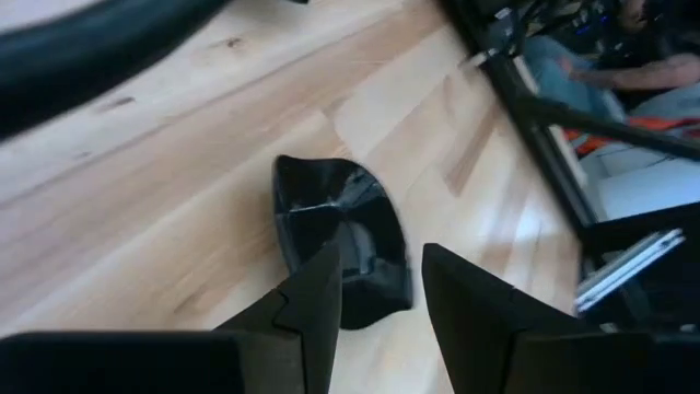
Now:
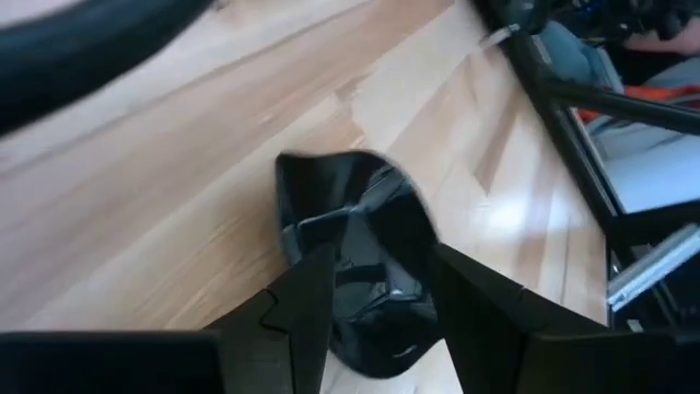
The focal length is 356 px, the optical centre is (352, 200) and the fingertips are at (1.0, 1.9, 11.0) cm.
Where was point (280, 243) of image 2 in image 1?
[273, 226]
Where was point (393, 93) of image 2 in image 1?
[373, 110]
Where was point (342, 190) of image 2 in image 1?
[325, 189]
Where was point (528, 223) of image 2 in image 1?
[496, 227]
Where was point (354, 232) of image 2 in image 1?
[330, 221]
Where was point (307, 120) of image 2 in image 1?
[299, 131]
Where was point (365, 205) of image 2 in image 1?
[343, 201]
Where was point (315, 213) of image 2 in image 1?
[302, 205]
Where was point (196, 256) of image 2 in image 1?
[197, 238]
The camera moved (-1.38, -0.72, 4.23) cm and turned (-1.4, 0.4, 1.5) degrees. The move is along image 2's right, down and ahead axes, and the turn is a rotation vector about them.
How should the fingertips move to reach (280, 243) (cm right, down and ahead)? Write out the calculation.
In image 1: (273, 226)
Lens distortion: small
Without the rotation = (273, 226) rotated by (1.4, -0.4, -1.5) degrees = (271, 219)
Parallax in y = 219 - 243 = -24 px
Pixels from centre = 219 - 200 = 19 px
Depth = (focal length * move down - pixels from centre * move ahead) / parallax = (356 * (-0.72) - 19 * 4.23) / (-24) = (-256.32 - 80.37) / (-24) = -336.69 / (-24) = 14.0 cm
Right of the camera = (x - centre x) * depth / focal length = (280 - 352) * 14.0 / 356 = -2.8 cm
Down from the camera = (y - centre y) * depth / focal length = (243 - 200) * 14.0 / 356 = 1.7 cm
Offset = (right, down, depth) - fingertips = (-2.8, 1.7, 14.0) - (1.0, 1.9, 11.0) = (-3.8, -0.2, 3.0) cm
Between the fingers? no
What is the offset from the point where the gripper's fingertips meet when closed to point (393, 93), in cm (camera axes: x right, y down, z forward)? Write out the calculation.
In image 1: (373, 110)
Lens distortion: small
Without the rotation = (373, 110) rotated by (1.4, -0.4, -1.5) degrees = (368, 100)
Parallax in x = 368 - 393 = -25 px
Pixels from centre = 368 - 352 = 16 px
Depth = (focal length * move right - pixels from centre * move ahead) / parallax = (356 * (-1.38) - 16 * 4.23) / (-25) = (-491.28 - 67.68) / (-25) = -558.96 / (-25) = 22.4 cm
Right of the camera = (x - centre x) * depth / focal length = (393 - 352) * 22.4 / 356 = 2.6 cm
Down from the camera = (y - centre y) * depth / focal length = (93 - 200) * 22.4 / 356 = -6.7 cm
Offset = (right, down, depth) - fingertips = (2.6, -6.7, 22.4) - (1.0, 1.9, 11.0) = (1.6, -8.6, 11.4) cm
Between the fingers? no
